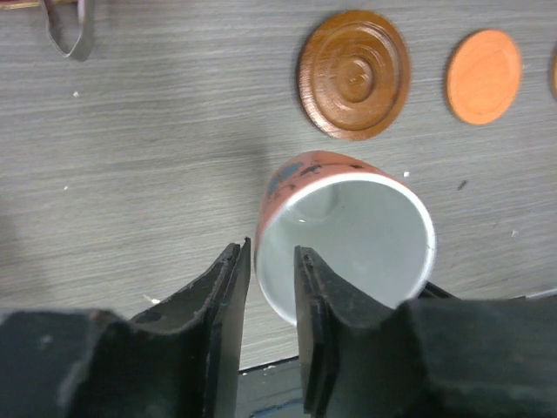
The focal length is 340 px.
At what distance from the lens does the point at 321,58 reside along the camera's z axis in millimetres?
288

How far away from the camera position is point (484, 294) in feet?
1.421

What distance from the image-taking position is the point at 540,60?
0.360 m

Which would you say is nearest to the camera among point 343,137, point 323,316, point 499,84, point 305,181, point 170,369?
point 170,369

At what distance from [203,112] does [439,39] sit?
0.769 feet

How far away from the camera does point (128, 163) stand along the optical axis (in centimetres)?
27.7

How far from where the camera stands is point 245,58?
28.0cm

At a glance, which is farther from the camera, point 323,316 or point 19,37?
point 19,37

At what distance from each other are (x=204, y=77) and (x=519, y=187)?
1.232 feet

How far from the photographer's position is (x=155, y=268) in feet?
1.006

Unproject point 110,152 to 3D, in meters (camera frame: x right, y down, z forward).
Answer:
(-0.135, -0.046, 0.271)

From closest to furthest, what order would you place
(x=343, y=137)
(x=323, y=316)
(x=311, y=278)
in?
(x=323, y=316)
(x=311, y=278)
(x=343, y=137)

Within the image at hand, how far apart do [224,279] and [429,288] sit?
0.160 meters

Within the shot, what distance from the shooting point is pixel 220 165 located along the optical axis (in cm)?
29.8

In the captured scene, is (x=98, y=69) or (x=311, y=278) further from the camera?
(x=98, y=69)

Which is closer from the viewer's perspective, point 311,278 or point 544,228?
point 311,278

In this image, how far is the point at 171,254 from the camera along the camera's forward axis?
30.7 cm

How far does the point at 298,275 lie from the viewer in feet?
0.395

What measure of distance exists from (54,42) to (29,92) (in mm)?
42

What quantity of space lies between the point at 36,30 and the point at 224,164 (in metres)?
0.161

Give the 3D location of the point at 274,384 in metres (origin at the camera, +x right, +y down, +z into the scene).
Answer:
(-0.005, 0.193, 0.378)

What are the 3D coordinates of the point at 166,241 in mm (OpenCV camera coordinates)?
(-100, 27, 303)

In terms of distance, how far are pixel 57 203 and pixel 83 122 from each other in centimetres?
6.8

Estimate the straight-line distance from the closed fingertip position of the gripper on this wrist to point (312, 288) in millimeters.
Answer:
57

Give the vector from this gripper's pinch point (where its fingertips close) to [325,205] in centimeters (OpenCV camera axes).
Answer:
(3.5, -2.2, 8.5)

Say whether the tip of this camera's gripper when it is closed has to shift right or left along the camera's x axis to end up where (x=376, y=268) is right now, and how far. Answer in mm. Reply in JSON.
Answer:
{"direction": "right", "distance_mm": 55}

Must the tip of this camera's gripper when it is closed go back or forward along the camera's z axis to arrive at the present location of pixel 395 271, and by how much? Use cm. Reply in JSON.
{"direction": "forward", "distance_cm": 2.2}
